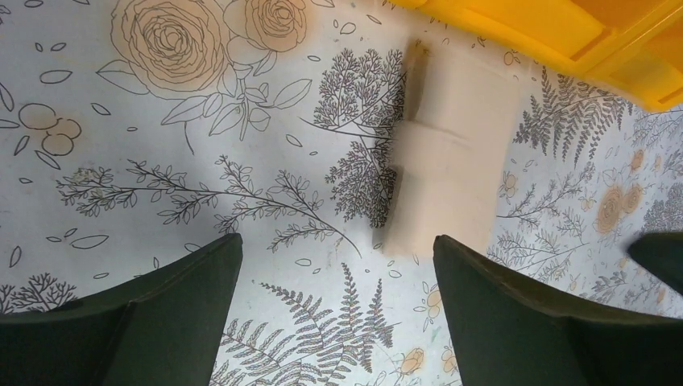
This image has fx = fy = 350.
### Q: how far are the fingertips from the yellow bin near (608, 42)?
172mm away.

